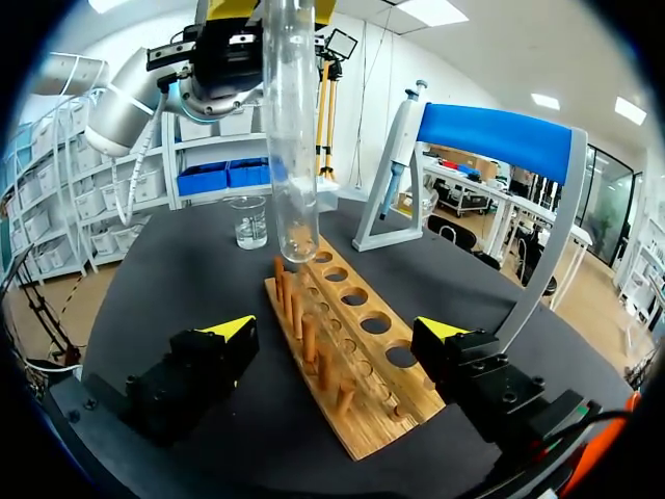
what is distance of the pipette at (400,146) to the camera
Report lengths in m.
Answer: approximately 0.28m
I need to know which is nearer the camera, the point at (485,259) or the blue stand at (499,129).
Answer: the blue stand at (499,129)
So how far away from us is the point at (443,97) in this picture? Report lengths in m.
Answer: approximately 2.72m
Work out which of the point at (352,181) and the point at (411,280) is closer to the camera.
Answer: the point at (411,280)
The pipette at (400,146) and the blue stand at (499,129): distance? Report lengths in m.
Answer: approximately 0.14m
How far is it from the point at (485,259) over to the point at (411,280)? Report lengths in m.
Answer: approximately 1.39m
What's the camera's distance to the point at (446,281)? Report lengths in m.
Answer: approximately 0.32m
